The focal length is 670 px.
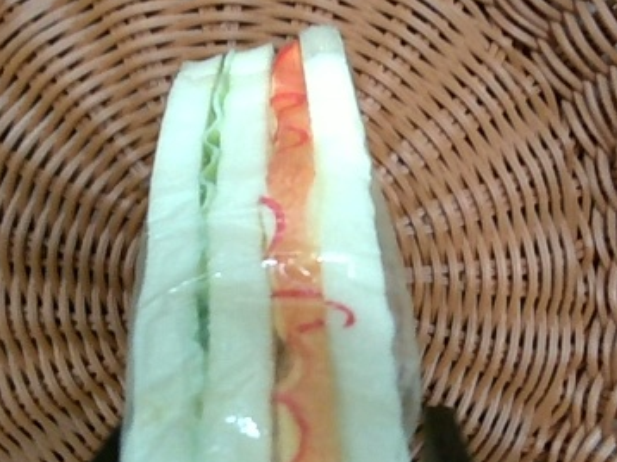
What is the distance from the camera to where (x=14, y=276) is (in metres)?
0.21

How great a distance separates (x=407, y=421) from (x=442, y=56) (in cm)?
11.8

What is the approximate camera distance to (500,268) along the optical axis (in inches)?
7.95

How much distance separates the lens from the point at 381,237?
135mm

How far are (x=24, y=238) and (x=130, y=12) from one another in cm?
7.5

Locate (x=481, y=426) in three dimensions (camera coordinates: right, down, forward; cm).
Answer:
(5.5, 6.1, 20.8)

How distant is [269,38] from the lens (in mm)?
200

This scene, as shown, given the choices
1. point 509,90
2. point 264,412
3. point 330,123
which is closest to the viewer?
point 264,412

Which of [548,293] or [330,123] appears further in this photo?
[548,293]

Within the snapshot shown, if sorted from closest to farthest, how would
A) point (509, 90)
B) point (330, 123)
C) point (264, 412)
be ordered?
point (264, 412) → point (330, 123) → point (509, 90)

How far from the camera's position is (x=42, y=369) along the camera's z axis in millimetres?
211

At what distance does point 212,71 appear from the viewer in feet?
0.55

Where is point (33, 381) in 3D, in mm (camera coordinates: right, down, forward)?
(-85, 46, 211)

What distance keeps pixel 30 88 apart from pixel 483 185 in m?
0.14

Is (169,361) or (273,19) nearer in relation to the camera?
(169,361)

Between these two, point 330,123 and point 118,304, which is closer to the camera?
point 330,123

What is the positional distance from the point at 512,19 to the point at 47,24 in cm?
13.7

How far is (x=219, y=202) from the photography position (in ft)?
0.46

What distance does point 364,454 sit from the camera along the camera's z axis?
0.386ft

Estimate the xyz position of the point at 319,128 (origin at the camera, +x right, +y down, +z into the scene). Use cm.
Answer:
(0.3, -2.3, 14.7)

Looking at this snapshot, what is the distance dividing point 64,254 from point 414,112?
0.376 feet

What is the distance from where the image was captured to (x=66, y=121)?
0.20 meters

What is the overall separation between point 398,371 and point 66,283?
0.12 metres
